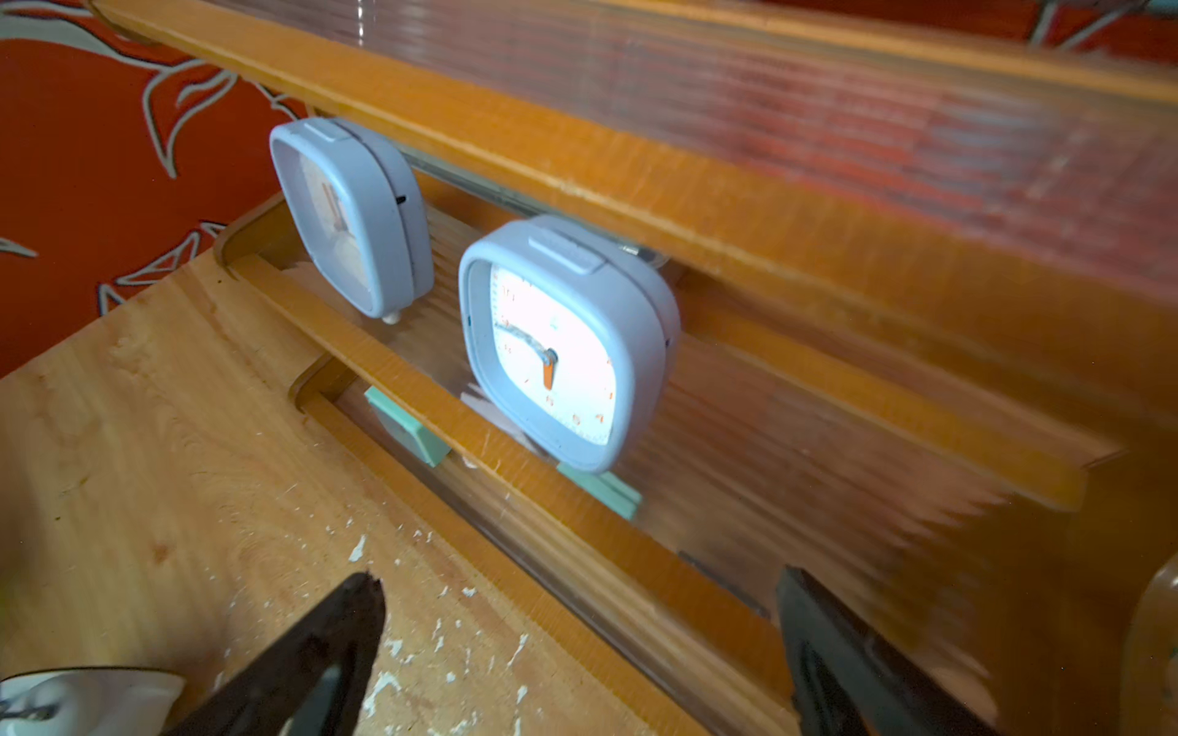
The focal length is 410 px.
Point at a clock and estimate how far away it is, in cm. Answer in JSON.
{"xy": [591, 389], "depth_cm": 17.2}
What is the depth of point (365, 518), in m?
0.35
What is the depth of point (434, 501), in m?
0.33
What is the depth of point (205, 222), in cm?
59.5
